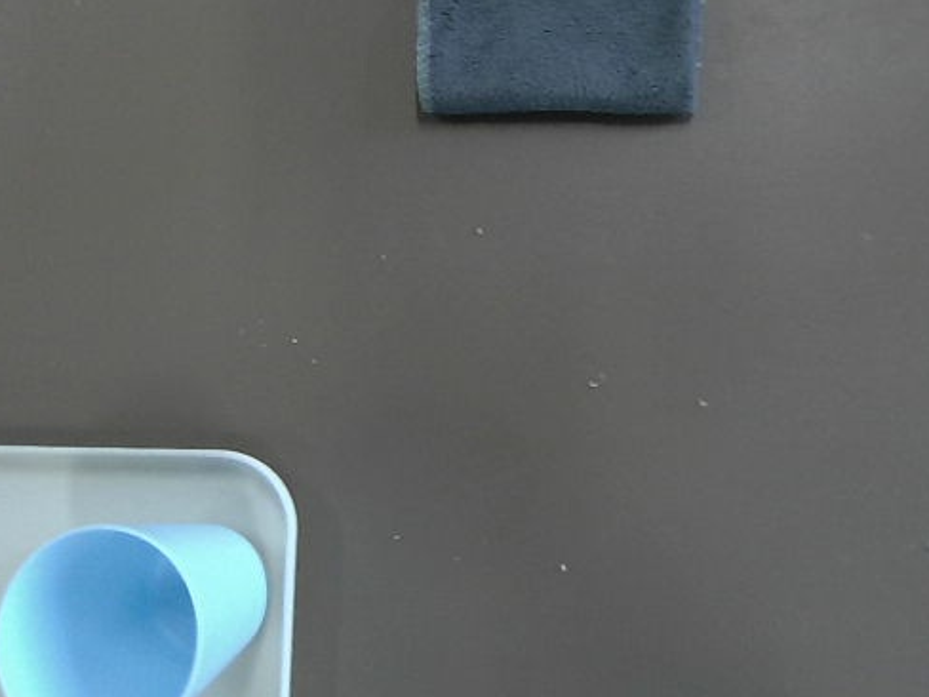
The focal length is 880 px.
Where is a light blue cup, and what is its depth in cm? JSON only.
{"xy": [120, 619], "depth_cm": 36.1}
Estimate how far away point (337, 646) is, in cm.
37.4
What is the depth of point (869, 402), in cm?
36.1
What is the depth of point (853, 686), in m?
0.348
